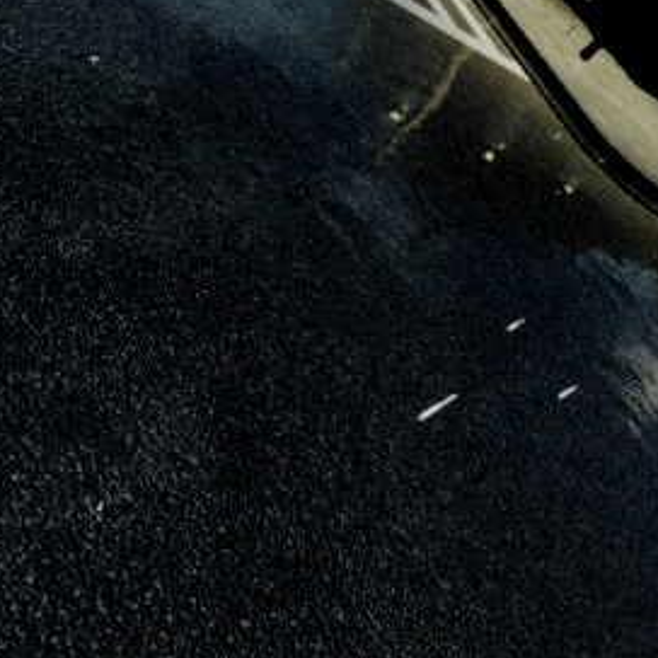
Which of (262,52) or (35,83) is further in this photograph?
(262,52)

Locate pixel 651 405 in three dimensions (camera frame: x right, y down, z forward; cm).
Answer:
(316, 78, 751)

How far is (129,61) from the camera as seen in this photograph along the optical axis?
19.7 feet

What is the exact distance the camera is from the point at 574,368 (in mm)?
7004

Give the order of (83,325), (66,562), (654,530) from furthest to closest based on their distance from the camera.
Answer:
(654,530) > (83,325) > (66,562)

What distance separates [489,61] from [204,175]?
8.68 meters

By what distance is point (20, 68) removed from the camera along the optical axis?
5.11 m

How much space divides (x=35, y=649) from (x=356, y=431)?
233 centimetres

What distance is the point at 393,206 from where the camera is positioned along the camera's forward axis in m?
7.03

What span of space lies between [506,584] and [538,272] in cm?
435

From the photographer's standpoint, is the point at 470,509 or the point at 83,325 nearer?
the point at 83,325

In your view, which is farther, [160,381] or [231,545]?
[160,381]

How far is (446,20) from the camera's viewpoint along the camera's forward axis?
42.4 feet

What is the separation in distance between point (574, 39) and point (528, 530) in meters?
15.3

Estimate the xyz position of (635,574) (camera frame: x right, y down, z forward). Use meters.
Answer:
(2.17, 1.75, 5.28)

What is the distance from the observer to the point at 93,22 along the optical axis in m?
6.07

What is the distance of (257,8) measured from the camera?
8.31m

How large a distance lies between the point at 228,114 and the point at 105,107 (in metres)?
1.22

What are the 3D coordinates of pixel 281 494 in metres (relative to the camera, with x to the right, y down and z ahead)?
(-0.24, 0.86, 3.86)

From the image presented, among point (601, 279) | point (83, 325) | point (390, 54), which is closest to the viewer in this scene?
point (83, 325)

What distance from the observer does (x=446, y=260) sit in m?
6.95

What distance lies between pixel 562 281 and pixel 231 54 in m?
3.98

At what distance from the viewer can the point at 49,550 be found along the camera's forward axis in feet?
9.67
